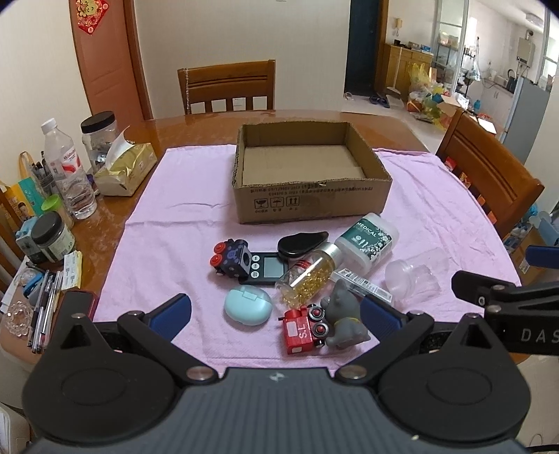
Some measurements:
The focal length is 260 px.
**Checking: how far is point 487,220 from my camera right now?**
approx. 16.7 inches

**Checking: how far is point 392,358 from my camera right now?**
approx. 2.5 inches

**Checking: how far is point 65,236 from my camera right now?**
approx. 13.8 inches

